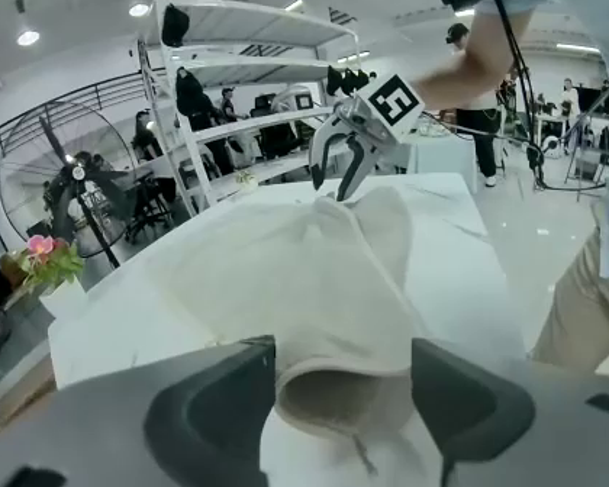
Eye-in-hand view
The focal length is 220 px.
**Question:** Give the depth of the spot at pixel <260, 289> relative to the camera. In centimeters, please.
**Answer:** 25.4

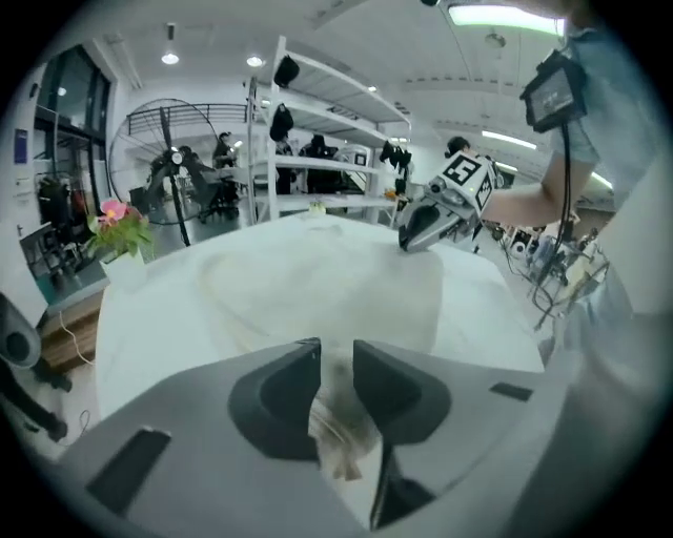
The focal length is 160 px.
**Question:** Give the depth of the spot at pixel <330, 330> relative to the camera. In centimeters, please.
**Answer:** 16.5

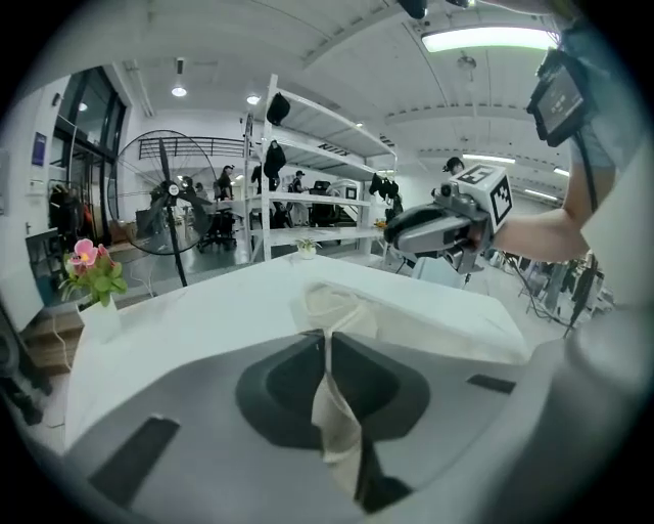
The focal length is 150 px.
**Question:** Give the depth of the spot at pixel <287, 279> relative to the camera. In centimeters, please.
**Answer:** 38.8

